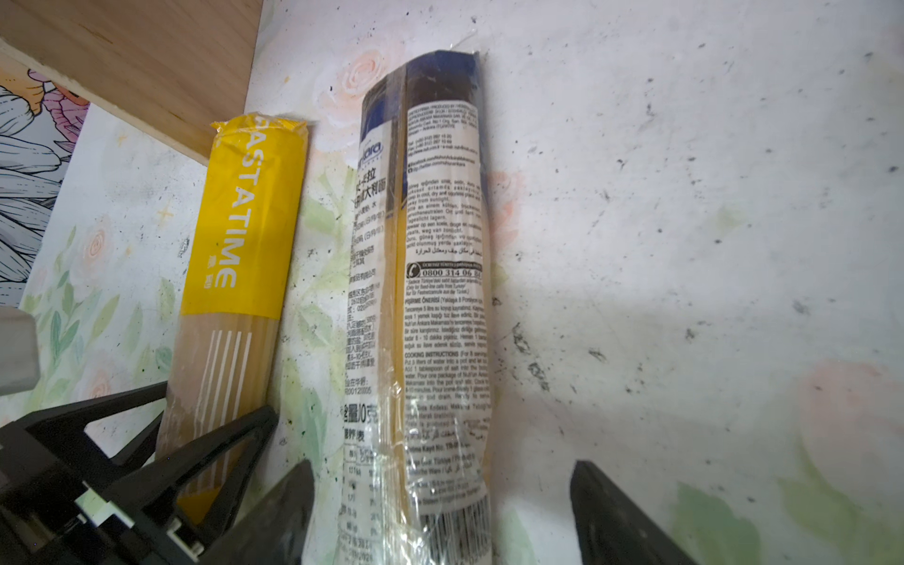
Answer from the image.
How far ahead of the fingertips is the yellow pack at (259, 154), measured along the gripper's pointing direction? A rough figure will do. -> Looks like 19 cm.
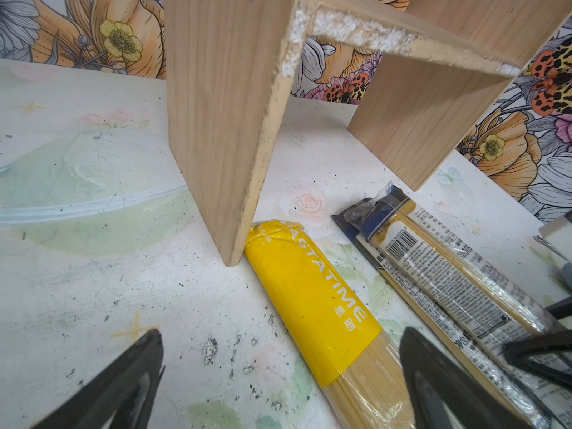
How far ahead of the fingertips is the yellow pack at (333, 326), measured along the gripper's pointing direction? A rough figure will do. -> Looks like 8 cm.
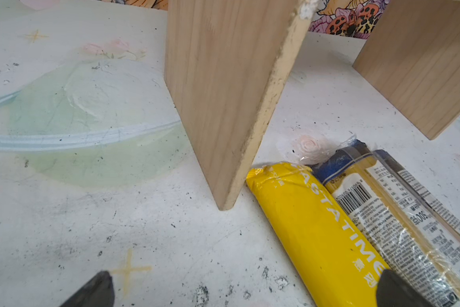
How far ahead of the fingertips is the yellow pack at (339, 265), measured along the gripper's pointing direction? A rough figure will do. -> Looks like 9 cm.
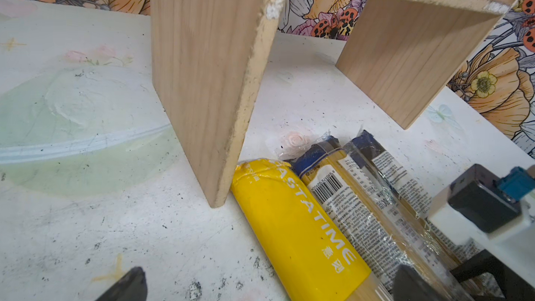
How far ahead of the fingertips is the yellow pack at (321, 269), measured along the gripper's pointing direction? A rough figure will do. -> Looks like 8 cm.
